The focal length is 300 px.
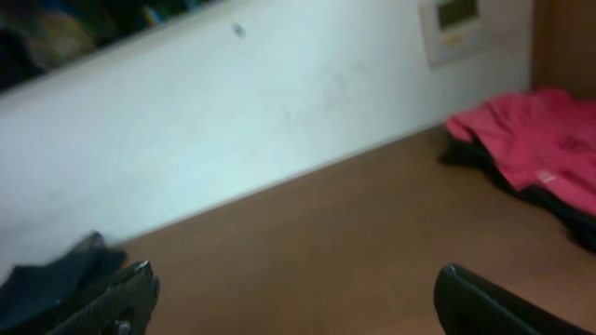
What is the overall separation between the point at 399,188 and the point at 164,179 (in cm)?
50.7

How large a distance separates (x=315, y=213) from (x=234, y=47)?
1.166ft

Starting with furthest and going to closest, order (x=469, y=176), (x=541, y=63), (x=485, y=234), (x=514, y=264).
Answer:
(x=541, y=63)
(x=469, y=176)
(x=485, y=234)
(x=514, y=264)

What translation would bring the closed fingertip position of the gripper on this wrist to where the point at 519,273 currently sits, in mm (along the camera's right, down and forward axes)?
(259, 89, 251)

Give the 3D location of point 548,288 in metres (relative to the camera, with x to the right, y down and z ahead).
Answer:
(0.272, 0.131, 0.322)

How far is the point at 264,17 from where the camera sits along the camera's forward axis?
1.858ft

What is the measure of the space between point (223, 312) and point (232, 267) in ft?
0.288

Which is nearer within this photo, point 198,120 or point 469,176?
point 469,176

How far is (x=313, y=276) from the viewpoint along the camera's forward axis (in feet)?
1.471

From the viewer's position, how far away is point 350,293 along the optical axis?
402 mm

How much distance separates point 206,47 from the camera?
0.579 m

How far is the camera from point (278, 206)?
2.099 ft

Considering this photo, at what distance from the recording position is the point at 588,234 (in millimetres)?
346

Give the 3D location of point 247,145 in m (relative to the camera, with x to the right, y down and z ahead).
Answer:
(-0.106, -0.046, 0.671)

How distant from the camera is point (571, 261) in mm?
337

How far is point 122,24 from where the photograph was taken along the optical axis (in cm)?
54.9

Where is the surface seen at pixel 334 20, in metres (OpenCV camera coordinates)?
(0.076, -0.282, 0.578)

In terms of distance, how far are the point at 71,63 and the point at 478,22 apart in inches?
31.44

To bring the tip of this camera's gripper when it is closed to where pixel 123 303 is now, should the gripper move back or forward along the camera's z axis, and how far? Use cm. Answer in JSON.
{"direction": "back", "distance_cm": 1.7}

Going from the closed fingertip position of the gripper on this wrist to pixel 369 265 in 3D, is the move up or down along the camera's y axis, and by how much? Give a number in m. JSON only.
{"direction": "down", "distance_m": 0.107}

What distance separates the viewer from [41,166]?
0.645 meters

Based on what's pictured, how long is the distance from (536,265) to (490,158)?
7.90 inches

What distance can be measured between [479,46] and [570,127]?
263 mm

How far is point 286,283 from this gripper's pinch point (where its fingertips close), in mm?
388

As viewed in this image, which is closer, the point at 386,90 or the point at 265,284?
the point at 265,284

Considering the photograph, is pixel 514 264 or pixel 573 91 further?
pixel 573 91

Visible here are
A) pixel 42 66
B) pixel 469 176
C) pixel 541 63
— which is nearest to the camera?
pixel 469 176
